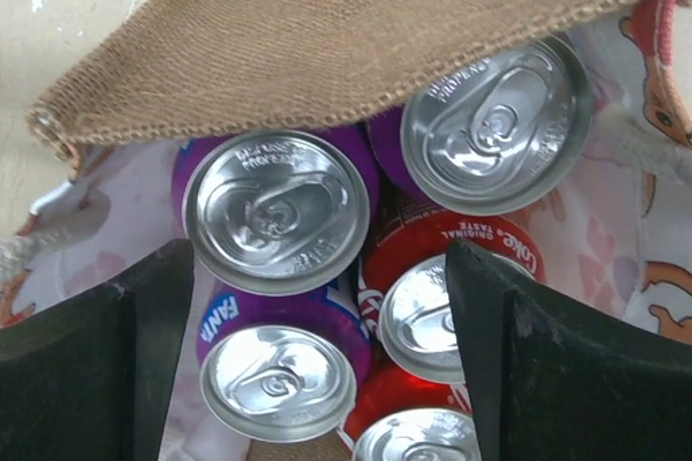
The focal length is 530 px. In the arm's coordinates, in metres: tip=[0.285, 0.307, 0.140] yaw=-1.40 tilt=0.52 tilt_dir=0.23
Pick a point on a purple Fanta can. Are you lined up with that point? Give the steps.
Purple Fanta can: at (278, 212)
Going straight down, the gripper lands at: (321, 238)
Offset right in the image ≈ -0.013 m
Offset up in the image ≈ 0.008 m
Image right, in the arm's axes = (cos(yaw), sin(yaw)) = (cos(-1.40), sin(-1.40)) = (0.170, -0.985)
Image up, in the arm's axes = (-sin(yaw), cos(yaw)) = (0.985, 0.170)
Move = offset right · image right + offset up · image up = -0.013 · (0.170, -0.985) + 0.008 · (0.985, 0.170) = (0.006, 0.014) m
Target = tip + move = (0.285, 0.307) + (0.006, 0.014) = (0.291, 0.321) m
Length of the move = √(0.006² + 0.014²) = 0.015 m
Lined up (within 0.02 m)? 0.015 < 0.02, so yes
